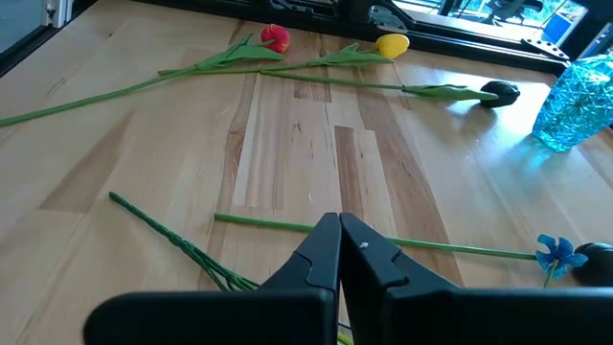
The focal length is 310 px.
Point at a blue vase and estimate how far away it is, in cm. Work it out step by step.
Location: (576, 115)
Endpoints: (572, 63), (572, 146)
Span in the image = 146 - 63 = 83 px
Physical span: about 9.5 cm
Depth = focal length * physical span / span in the image = 310 * 9.5 / 83 = 35.5 cm
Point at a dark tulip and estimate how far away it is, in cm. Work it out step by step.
Location: (505, 89)
Endpoints: (500, 80), (500, 106)
Span in the image = 106 - 80 = 26 px
Physical span: about 3.3 cm
Depth = focal length * physical span / span in the image = 310 * 3.3 / 26 = 39.3 cm
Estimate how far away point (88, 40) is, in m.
0.350
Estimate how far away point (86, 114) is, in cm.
27.3
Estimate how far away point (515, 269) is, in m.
0.246
